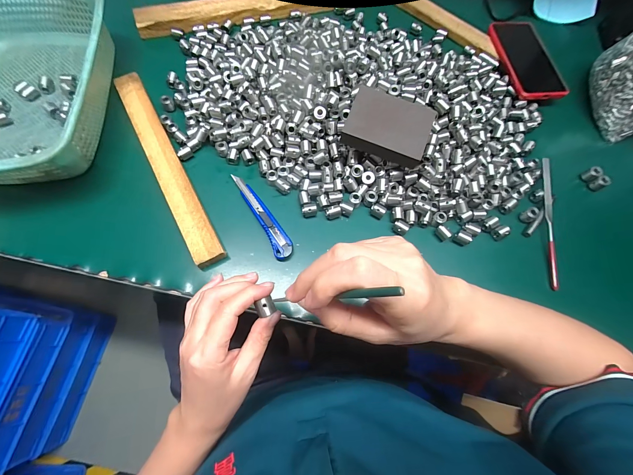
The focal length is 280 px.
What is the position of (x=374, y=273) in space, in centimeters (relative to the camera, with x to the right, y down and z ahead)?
(3.0, 1.8, 14.2)

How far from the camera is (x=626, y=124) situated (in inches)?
16.08

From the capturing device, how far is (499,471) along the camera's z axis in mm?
183

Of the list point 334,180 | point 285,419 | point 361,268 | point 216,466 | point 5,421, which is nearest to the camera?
point 361,268

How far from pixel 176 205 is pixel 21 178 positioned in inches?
7.19

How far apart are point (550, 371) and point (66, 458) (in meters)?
1.27

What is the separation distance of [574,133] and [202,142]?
60.2cm

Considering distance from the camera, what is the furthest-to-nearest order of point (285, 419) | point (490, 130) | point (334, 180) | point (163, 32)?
point (163, 32), point (490, 130), point (334, 180), point (285, 419)

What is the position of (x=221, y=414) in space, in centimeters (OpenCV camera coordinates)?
(-7.7, 14.3, 22.4)

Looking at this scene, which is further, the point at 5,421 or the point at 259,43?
the point at 5,421

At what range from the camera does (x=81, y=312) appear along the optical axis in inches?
32.86

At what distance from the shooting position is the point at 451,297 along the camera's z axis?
7.82 inches

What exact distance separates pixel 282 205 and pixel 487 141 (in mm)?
301

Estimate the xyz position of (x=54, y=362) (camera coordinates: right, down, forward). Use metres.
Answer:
(-0.734, 0.349, 0.775)

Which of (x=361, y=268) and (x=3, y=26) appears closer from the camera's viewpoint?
(x=361, y=268)

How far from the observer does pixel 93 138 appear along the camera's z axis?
14.39 inches

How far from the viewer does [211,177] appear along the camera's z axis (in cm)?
37.6

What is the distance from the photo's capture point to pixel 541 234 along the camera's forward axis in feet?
1.19

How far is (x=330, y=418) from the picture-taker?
0.24m

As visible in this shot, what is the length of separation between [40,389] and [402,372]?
0.95m

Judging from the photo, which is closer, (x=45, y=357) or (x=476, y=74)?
(x=476, y=74)

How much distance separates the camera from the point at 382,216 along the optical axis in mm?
365

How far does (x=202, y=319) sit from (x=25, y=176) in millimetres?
307
